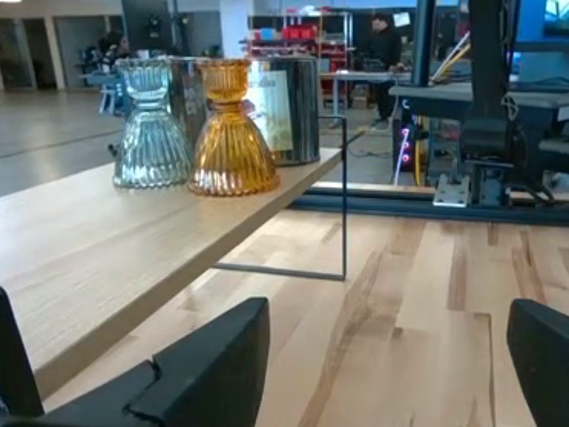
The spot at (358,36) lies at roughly 370.7 centimeters from the camera.
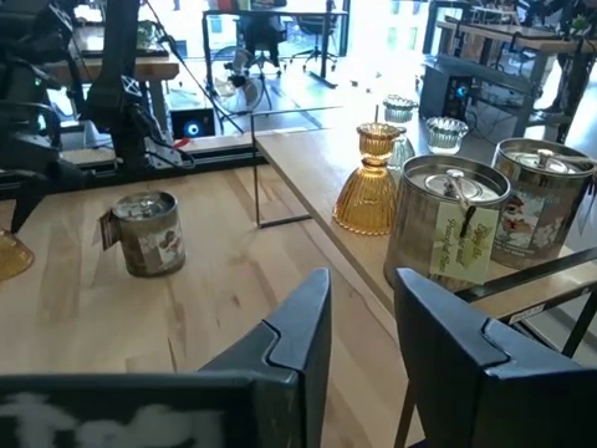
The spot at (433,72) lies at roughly 337.5 centimeters from the camera.
